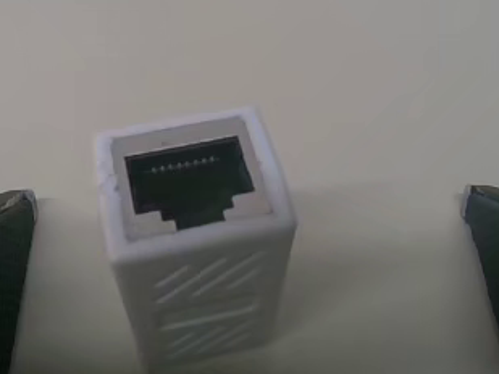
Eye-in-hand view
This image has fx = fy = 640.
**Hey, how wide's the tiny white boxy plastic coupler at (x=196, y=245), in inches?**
Just about 0.9 in.

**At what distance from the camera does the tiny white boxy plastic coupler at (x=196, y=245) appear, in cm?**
Maybe 7.3 cm.

